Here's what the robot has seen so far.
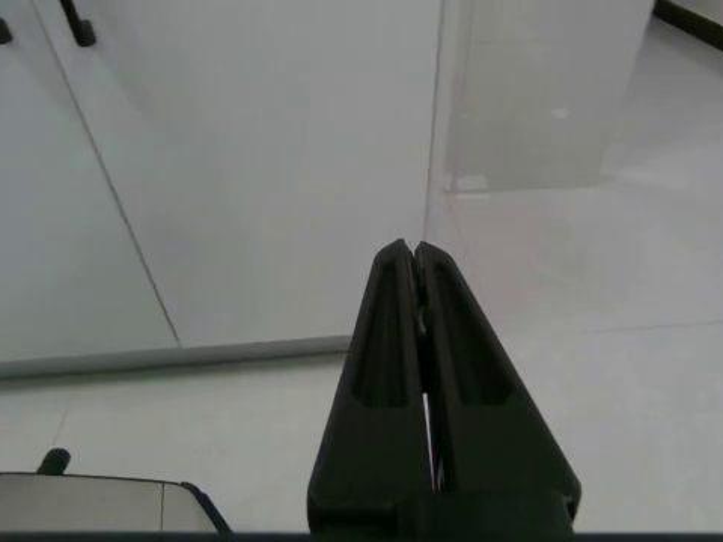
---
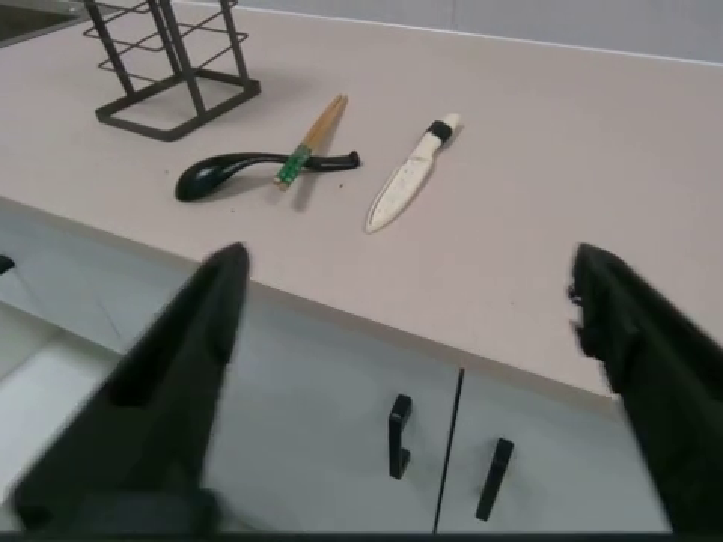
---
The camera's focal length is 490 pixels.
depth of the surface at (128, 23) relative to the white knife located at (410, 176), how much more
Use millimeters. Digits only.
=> 411
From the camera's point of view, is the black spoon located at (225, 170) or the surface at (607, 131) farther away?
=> surface at (607, 131)
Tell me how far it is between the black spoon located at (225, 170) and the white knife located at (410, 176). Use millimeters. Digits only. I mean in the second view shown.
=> 156
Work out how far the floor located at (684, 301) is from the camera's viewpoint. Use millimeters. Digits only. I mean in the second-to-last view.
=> 962
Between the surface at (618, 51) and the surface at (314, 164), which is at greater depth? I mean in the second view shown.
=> surface at (618, 51)
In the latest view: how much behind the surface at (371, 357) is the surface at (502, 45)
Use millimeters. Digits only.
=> 348
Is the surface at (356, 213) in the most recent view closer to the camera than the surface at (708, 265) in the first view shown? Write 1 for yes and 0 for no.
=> 1
